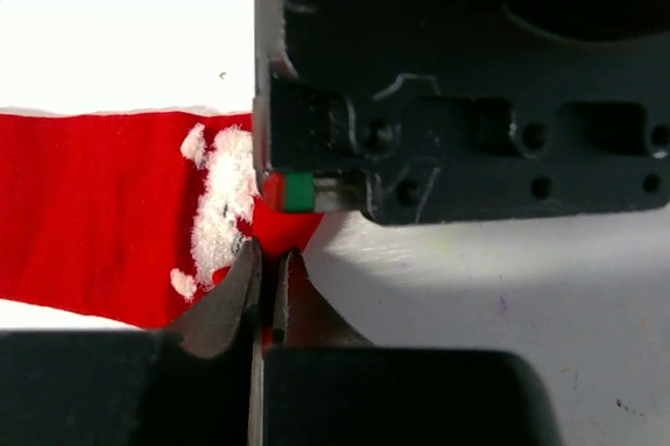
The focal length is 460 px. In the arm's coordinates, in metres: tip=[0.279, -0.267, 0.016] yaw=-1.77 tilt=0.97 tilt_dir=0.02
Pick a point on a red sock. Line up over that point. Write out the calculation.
Red sock: at (114, 218)
Going straight down, the gripper lands at: (285, 251)
Gap right in the image ≈ -0.064 m
Gap up in the image ≈ 0.010 m
Image right, in the arm's axes = (cos(yaw), sin(yaw)) = (cos(-1.77), sin(-1.77)) = (-0.198, -0.980)
Image up, in the arm's axes = (-sin(yaw), cos(yaw)) = (0.980, -0.198)
Move = gap right · image right + gap up · image up = -0.064 · (-0.198, -0.980) + 0.010 · (0.980, -0.198) = (0.022, 0.061) m
Goal = tip + move = (0.279, -0.267) + (0.022, 0.061) = (0.301, -0.206) m
Length of the move = √(0.022² + 0.061²) = 0.065 m
Lined up already (within 0.02 m)? 0.065 ≥ 0.02, so no
